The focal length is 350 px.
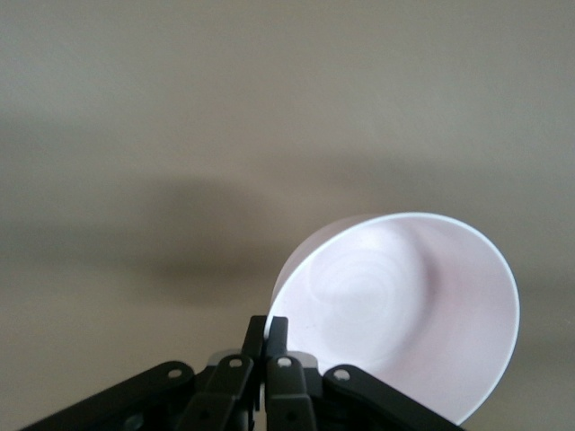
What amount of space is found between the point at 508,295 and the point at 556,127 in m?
0.281

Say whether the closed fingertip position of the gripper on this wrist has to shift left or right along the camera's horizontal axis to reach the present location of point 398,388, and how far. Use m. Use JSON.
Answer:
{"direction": "right", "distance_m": 0.068}

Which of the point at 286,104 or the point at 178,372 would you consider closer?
the point at 178,372

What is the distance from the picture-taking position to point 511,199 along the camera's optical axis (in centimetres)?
35.6

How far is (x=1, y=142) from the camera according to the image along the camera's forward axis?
26.7 centimetres

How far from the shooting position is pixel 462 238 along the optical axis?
164mm

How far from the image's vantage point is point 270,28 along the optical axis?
281 millimetres

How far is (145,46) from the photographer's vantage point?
0.268m

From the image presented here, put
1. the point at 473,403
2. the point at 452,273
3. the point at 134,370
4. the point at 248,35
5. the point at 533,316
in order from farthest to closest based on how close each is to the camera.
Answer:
the point at 533,316, the point at 134,370, the point at 248,35, the point at 452,273, the point at 473,403

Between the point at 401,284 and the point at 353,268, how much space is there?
0.029 metres

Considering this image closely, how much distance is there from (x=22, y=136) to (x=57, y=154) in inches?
1.07

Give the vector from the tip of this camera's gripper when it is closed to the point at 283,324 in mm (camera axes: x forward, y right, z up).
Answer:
(-11, 7, 16)

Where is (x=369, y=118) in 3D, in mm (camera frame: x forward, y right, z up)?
(314, 72, 91)

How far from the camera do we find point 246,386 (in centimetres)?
11.0

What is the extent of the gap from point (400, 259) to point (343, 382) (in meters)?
0.092

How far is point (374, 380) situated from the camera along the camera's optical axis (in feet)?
0.361

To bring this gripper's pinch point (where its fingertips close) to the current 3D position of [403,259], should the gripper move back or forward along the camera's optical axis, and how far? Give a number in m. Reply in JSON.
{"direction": "forward", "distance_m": 0.020}

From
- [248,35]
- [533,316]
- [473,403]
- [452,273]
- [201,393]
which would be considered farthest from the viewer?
[533,316]

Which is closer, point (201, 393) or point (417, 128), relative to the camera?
point (201, 393)

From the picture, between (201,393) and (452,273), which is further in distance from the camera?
(452,273)

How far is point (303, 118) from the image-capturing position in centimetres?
30.3

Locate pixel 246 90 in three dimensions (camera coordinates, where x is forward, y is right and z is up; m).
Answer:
(0.289, -0.036, 0.108)

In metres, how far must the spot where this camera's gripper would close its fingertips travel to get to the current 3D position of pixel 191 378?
0.056

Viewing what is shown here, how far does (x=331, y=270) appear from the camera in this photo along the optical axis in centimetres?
18.5

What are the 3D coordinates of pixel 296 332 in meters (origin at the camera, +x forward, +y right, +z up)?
(0.189, 0.003, -0.061)

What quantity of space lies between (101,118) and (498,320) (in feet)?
0.988

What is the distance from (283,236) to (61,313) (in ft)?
0.686
